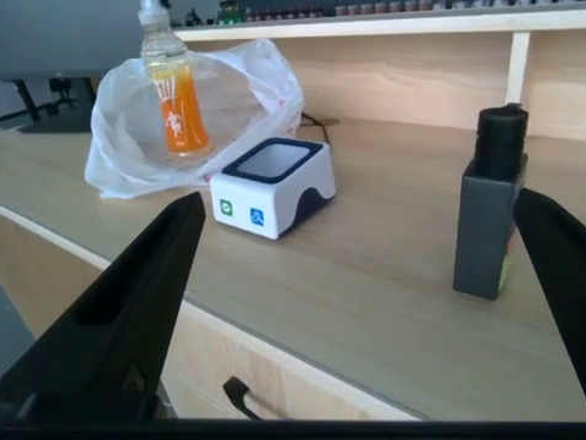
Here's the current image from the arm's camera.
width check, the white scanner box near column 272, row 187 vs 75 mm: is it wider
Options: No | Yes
Yes

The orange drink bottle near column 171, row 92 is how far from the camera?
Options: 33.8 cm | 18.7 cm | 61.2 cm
61.2 cm

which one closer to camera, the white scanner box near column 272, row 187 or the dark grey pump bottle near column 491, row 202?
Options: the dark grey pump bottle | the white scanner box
the dark grey pump bottle

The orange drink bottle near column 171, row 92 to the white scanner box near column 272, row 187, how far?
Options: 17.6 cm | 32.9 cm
32.9 cm

